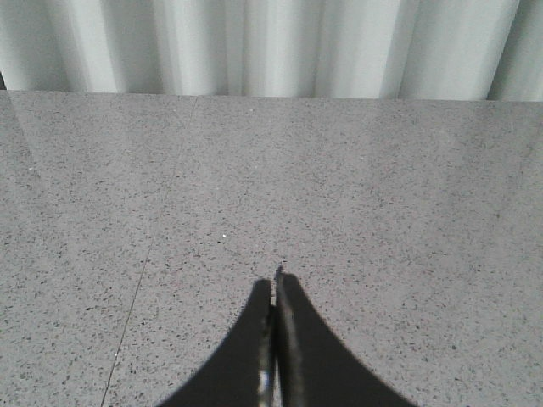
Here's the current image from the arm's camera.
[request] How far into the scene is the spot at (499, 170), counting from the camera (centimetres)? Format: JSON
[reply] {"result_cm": 48.5}
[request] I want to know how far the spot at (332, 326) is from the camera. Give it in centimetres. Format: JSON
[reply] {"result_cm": 31.2}
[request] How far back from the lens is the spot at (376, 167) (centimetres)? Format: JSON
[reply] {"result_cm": 48.4}
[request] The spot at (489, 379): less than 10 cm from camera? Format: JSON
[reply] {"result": false}
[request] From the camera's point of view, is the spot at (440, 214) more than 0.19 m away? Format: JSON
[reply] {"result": true}
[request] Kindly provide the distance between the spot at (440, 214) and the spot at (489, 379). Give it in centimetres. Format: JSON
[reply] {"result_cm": 17.4}
